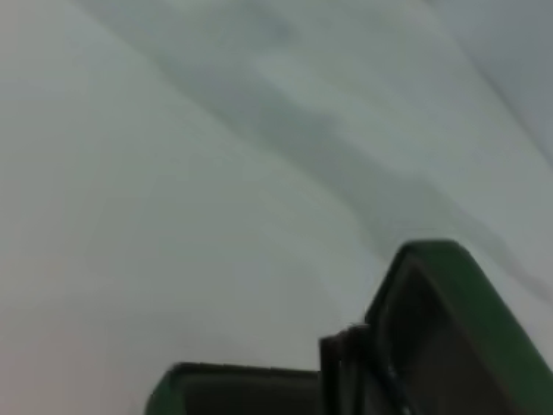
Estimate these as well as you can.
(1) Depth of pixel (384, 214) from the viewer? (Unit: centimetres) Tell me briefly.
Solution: The depth is 38.2 cm.
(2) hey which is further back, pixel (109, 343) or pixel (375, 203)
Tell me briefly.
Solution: Pixel (375, 203) is further.
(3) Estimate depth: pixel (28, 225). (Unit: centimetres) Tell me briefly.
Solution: Around 25.9 cm.
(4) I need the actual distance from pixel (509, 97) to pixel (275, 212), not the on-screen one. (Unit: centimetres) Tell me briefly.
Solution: About 28.7 cm apart.
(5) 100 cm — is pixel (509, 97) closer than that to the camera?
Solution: Yes.
